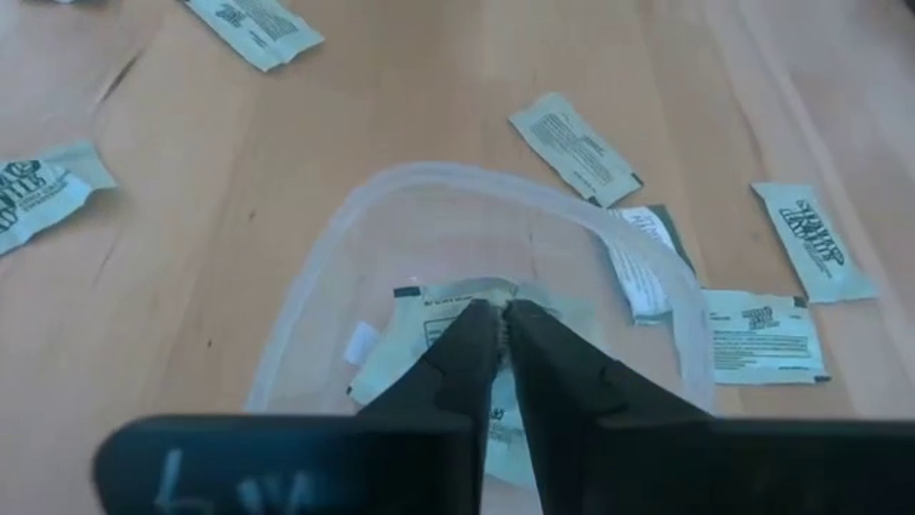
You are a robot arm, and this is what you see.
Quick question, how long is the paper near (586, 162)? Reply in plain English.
The length of the paper near (586, 162) is about 5.9 centimetres.
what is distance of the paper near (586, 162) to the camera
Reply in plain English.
The paper near (586, 162) lies at roughly 20.2 centimetres from the camera.
